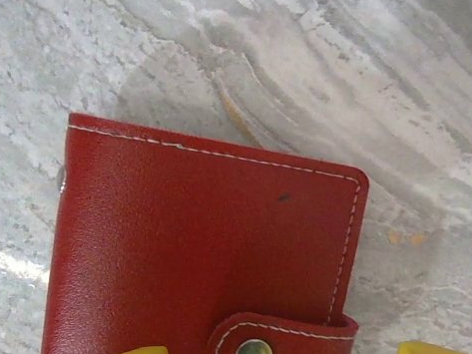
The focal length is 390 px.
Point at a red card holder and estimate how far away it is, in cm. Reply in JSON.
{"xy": [206, 249], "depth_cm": 9.8}
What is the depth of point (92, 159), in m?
0.090
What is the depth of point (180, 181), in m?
0.094
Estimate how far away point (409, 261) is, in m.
0.121
